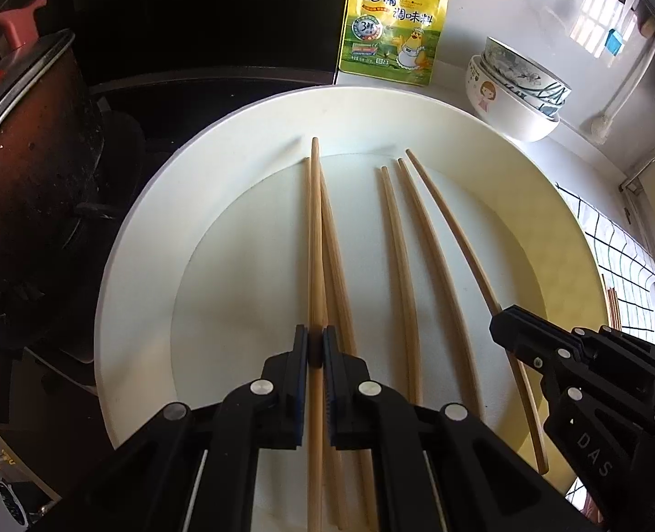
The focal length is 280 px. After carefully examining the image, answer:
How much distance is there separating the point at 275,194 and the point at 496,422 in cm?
21.3

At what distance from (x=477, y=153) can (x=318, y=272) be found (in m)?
0.148

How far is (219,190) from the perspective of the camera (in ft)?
0.514

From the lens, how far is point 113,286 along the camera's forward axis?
0.091 m

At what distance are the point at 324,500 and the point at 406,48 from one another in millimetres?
443

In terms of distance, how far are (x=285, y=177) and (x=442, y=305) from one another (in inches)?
5.24

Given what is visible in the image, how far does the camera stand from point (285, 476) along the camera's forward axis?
0.116 metres

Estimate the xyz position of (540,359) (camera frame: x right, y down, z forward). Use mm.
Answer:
(98, 43, 95)

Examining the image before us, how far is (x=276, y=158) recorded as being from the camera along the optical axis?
17.6 centimetres

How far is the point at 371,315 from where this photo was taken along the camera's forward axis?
0.512ft

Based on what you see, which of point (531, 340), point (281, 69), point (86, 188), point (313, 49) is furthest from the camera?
point (281, 69)

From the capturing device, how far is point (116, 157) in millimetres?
151

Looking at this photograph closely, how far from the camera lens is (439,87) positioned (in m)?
0.320

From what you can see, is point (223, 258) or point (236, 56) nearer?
point (223, 258)

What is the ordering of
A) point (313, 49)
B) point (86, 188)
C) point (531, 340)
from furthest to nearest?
point (313, 49) → point (86, 188) → point (531, 340)

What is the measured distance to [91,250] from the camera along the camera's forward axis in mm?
146

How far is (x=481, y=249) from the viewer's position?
18.5 cm

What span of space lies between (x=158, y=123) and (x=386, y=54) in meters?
0.287

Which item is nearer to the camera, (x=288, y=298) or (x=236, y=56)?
(x=288, y=298)

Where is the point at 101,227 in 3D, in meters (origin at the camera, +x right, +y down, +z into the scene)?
(-0.160, -0.027, 0.149)

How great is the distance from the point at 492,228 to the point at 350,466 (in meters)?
0.194

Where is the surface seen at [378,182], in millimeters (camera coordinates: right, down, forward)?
(37, -60, 192)

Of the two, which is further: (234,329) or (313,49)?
(313,49)
